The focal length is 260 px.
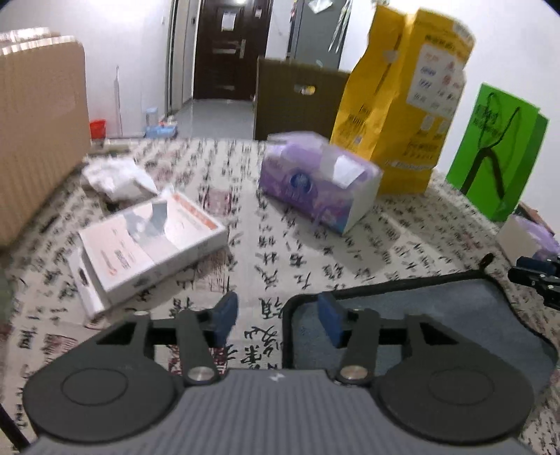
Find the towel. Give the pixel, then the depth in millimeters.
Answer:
[467,309], 210 millimeters

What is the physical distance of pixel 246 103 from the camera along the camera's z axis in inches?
153.59

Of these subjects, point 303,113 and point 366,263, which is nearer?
point 366,263

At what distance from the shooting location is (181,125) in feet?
9.15

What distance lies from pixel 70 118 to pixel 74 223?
187 millimetres

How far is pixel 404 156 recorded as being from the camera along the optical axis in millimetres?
340

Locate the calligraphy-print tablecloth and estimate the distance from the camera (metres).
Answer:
(280, 238), 0.281 metres

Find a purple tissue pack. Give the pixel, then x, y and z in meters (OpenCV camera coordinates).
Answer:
(315,182), at (0.040, -0.056, 0.282)

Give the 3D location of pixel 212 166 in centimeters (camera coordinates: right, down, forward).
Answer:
(-10.4, -10.6, 39.5)

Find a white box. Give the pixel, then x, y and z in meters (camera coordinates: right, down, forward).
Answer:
(147, 241), at (-0.120, 0.007, 0.217)

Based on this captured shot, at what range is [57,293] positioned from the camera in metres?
0.17

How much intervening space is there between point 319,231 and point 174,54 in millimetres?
3781

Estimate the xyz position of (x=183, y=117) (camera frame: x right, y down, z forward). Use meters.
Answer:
(-1.262, -1.534, 3.065)

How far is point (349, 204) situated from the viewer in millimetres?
272

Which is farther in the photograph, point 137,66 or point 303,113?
point 137,66

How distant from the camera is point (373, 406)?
0.149 feet

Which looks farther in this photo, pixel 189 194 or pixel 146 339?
pixel 189 194

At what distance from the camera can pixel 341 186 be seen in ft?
0.87

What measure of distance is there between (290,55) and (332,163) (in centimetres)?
283.8

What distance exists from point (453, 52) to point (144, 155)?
51.3cm

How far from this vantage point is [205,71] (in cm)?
360.3
